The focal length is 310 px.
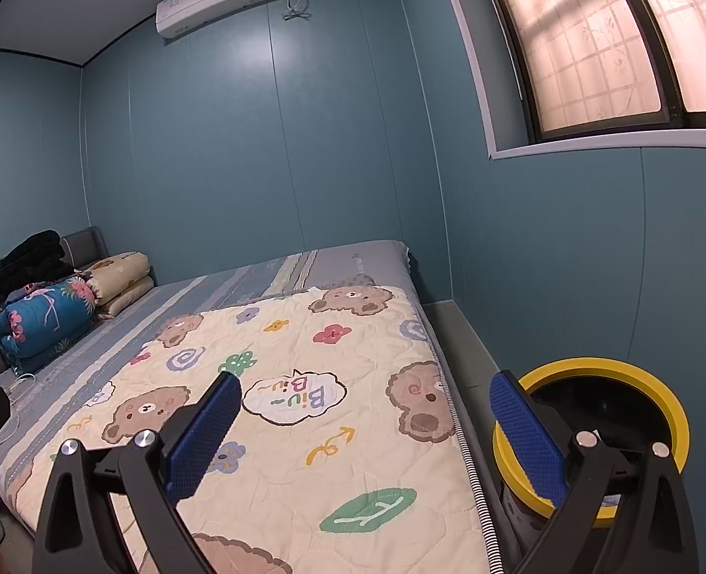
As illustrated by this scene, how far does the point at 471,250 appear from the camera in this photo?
1401mm

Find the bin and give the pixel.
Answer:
(672,406)

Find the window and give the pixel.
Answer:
(592,43)

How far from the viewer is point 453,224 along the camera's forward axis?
64.53 inches

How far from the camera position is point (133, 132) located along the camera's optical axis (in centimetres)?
166.4

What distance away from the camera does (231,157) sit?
1.735 m

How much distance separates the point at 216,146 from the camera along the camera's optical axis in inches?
67.32

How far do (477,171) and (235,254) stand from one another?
1.540m

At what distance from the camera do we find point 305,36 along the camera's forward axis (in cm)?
145.4

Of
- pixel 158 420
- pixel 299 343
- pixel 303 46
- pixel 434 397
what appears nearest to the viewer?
pixel 434 397

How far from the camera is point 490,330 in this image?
4.154 feet

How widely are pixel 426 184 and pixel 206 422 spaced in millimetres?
1852

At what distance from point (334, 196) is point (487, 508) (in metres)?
1.761

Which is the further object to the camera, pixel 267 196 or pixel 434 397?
pixel 267 196

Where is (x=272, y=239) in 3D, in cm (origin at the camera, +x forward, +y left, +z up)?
(190.3, 50.8, 29.6)

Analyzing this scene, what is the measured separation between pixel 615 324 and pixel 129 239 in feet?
9.010

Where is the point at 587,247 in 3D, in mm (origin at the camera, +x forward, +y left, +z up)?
(509, -490, 81)

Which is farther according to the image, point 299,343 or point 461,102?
point 461,102

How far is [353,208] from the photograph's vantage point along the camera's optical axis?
71.53 inches
